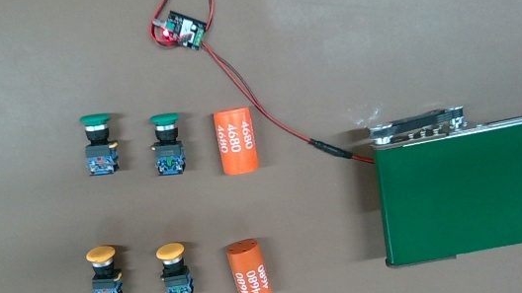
Input: Counting items across the picture from one side, which side, right or left, should you count from for the orange cylinder @ (247, 265) to be counted after the green-capped button @ (163, 118)?
Output: Left.
Input: Which side of the photo, bottom or top, should a crop start from so that the orange cylinder @ (247, 265) disappears before the green-capped button @ (163, 118)?
Output: Bottom.
Input: From the camera's view, the orange cylinder @ (247, 265) is not on which side of the yellow-capped button @ (168, 252): left or right?
Output: Left.
Input: Would the horizontal pixel coordinate of the centre be smaller than that of the yellow-capped button @ (168, 252)?
Output: No.
Input: Which side edge of the frame is the green-capped button @ (163, 118) farthest from: left or right?
Output: Right.
